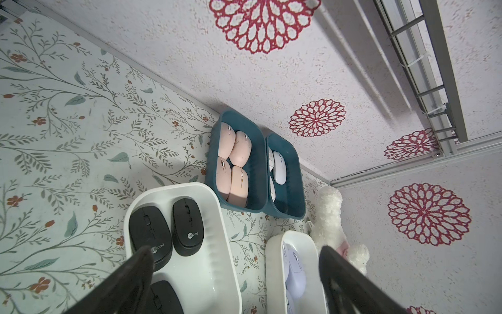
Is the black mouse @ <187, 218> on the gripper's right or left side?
left
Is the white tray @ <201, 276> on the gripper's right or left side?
left
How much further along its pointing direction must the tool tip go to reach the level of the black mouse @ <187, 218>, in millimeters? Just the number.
185
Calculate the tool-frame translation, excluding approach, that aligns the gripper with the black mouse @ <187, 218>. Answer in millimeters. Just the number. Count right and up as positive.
-98, -163
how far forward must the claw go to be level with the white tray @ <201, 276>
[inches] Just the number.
5.5
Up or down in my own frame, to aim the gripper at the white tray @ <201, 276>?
down
